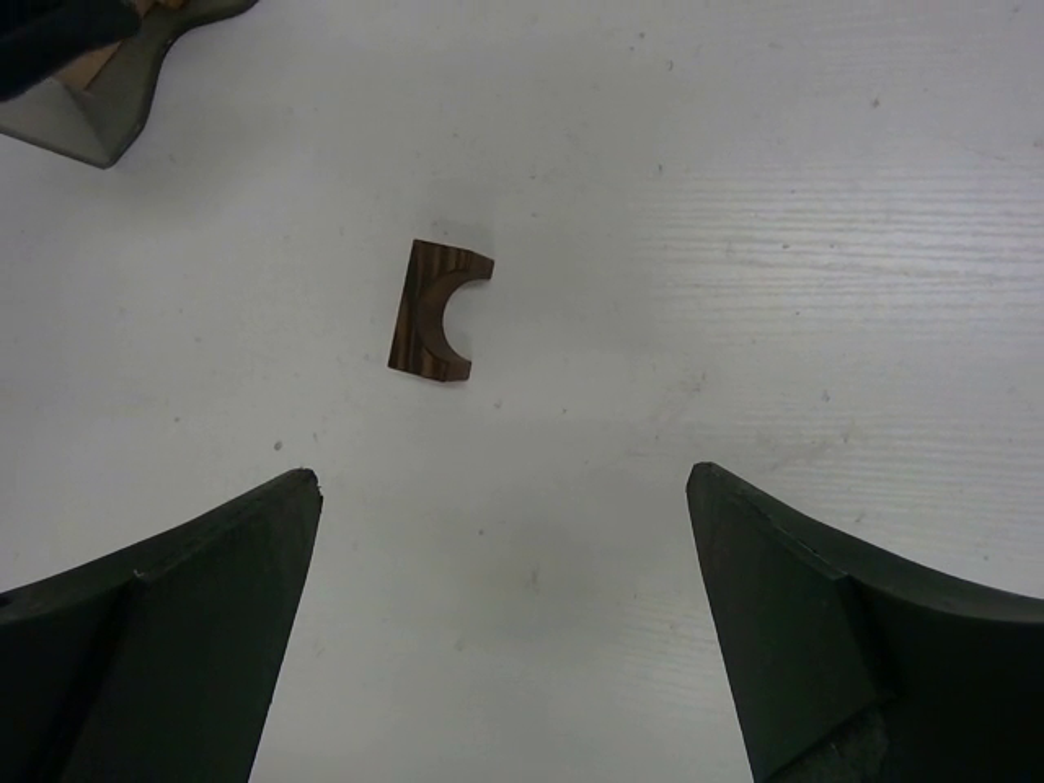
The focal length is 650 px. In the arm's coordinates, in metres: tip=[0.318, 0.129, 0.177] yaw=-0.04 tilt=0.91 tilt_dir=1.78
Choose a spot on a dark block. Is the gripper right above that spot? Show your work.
Dark block: at (441, 310)
Spot straight below the gripper: (614, 436)
Gap right in the image ~ -0.082 m
Gap up in the image ~ 0.060 m
Image right, in the arm's axes = (cos(yaw), sin(yaw)) = (cos(-0.04), sin(-0.04)) = (0.999, -0.040)
Image up, in the arm's axes = (-sin(yaw), cos(yaw)) = (0.040, 0.999)
Move = gap right * image right + gap up * image up = -0.082 * (0.999, -0.040) + 0.060 * (0.040, 0.999) = (-0.080, 0.063) m
New position = tip + move = (0.318, 0.129) + (-0.080, 0.063) = (0.238, 0.192) m
Distance to move = sqrt((-0.080)**2 + 0.063**2) = 0.102 m
Lined up (within 0.02 m)? 0.102 >= 0.02, so no
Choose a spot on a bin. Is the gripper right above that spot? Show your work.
Bin: at (98, 98)
Spot straight below the gripper: (614, 436)
Gap right in the image ~ -0.296 m
Gap up in the image ~ 0.193 m
Image right, in the arm's axes = (cos(yaw), sin(yaw)) = (cos(-0.04), sin(-0.04)) = (0.999, -0.040)
Image up, in the arm's axes = (-sin(yaw), cos(yaw)) = (0.040, 0.999)
Move = gap right * image right + gap up * image up = -0.296 * (0.999, -0.040) + 0.193 * (0.040, 0.999) = (-0.288, 0.205) m
New position = tip + move = (0.318, 0.129) + (-0.288, 0.205) = (0.030, 0.334) m
Distance to move = sqrt((-0.288)**2 + 0.205**2) = 0.354 m
Lined up (within 0.02 m)? 0.354 >= 0.02, so no
